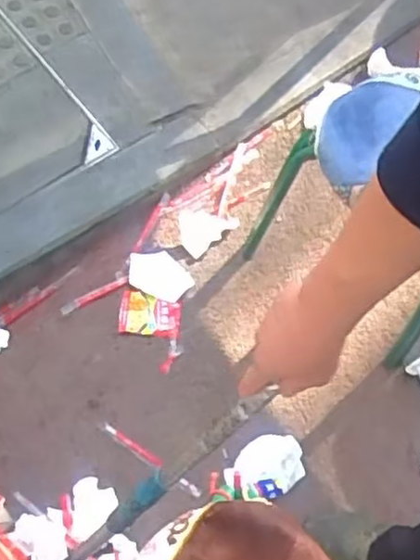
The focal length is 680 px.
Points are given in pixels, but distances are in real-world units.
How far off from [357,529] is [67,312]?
66.5 centimetres

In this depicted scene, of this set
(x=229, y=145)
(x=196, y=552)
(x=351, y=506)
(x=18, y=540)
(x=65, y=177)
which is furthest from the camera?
(x=229, y=145)

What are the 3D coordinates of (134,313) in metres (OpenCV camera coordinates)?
(-0.149, 0.067, 1.324)

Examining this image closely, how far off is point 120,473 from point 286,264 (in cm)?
53.2

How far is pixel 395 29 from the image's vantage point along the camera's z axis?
5.351 ft

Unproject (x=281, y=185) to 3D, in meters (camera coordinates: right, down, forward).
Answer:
(0.122, -0.162, 1.205)

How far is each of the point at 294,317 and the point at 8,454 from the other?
0.796 meters

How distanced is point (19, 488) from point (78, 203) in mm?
557

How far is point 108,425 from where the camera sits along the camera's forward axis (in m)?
1.241

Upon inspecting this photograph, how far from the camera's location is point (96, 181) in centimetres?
137.3

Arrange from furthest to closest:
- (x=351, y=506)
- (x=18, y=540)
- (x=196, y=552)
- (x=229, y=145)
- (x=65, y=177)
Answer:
(x=229, y=145), (x=65, y=177), (x=351, y=506), (x=18, y=540), (x=196, y=552)

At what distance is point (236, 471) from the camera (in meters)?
1.205

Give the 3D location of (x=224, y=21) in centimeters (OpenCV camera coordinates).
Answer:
(3.0, -58.8, 159.4)

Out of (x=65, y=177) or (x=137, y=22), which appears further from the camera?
(x=137, y=22)

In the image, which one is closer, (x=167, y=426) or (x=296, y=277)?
(x=167, y=426)

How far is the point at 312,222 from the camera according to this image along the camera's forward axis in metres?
1.450

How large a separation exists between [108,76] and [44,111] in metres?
0.176

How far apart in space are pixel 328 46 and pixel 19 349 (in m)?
0.972

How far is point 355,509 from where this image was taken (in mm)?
1198

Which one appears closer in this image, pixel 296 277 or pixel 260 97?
pixel 296 277

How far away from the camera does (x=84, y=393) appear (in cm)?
126.4

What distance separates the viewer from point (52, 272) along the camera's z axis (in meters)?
1.342

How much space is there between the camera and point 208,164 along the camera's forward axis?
1482mm
